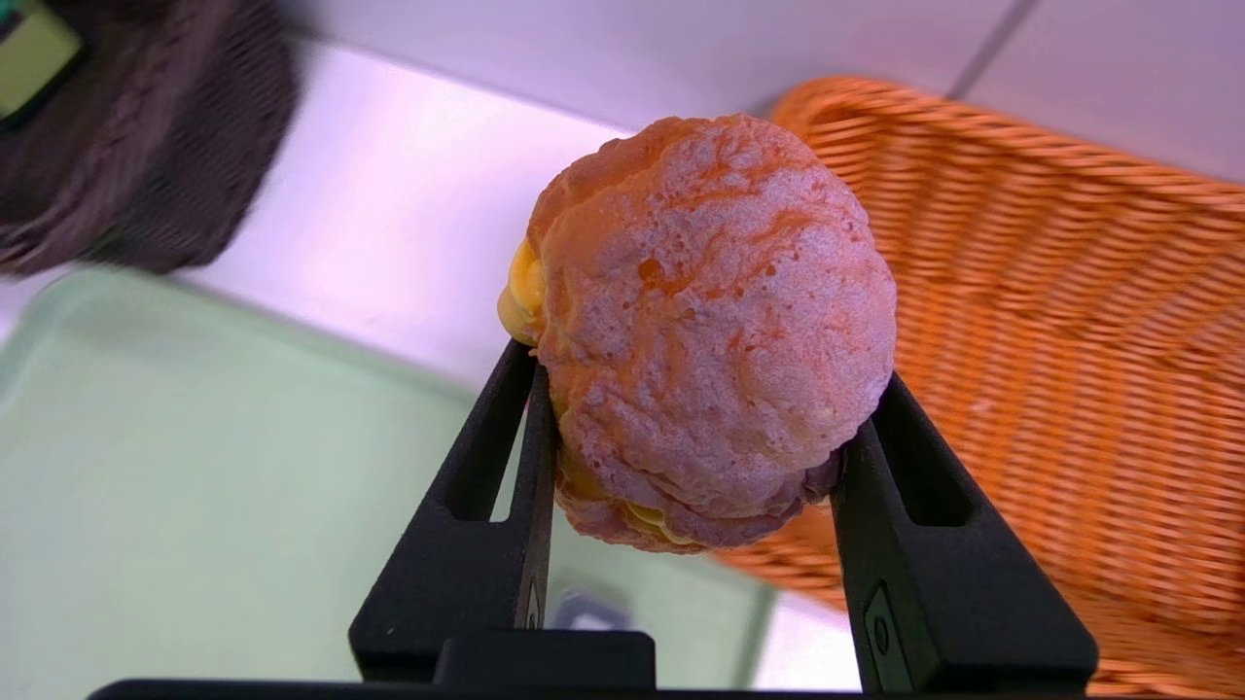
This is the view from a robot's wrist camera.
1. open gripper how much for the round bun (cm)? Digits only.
5.8
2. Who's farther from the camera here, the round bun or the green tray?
green tray
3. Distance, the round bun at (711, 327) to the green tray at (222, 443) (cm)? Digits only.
29.4
